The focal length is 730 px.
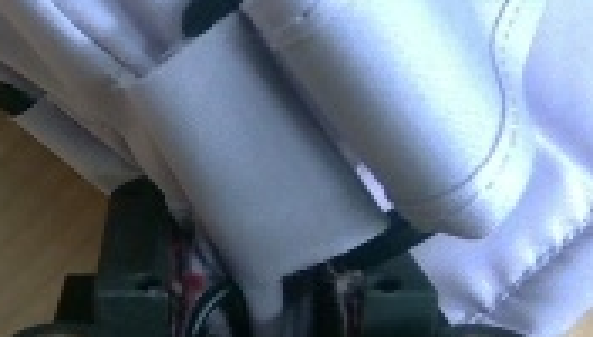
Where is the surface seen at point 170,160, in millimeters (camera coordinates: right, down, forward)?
(-14, -1, 80)

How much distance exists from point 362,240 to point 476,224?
1.2cm

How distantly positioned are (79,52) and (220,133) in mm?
18

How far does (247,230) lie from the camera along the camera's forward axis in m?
0.081

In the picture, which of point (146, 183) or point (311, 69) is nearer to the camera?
point (311, 69)

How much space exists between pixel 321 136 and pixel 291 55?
0.010m

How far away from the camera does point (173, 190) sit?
0.087m

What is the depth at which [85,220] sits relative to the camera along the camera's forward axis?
0.151 metres

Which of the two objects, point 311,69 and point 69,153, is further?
point 69,153

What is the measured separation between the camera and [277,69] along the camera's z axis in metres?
0.078

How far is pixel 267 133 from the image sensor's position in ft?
0.260

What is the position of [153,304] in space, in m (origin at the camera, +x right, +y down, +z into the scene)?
(-0.015, 0.014, 0.075)

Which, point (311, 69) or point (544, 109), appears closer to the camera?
point (311, 69)

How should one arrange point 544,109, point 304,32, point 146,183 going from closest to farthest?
point 304,32, point 146,183, point 544,109

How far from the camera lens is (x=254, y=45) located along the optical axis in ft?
0.252

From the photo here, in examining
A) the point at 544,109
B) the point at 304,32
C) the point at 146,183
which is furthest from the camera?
the point at 544,109

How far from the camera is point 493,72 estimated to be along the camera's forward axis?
0.270 ft

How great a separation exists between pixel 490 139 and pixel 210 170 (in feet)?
0.094

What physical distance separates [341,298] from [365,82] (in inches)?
0.94

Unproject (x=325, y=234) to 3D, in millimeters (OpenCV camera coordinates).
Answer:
(3, 7, 82)

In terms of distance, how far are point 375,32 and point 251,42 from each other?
0.041 feet

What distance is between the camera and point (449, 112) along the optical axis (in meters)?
0.076

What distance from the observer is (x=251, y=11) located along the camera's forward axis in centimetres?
7.4
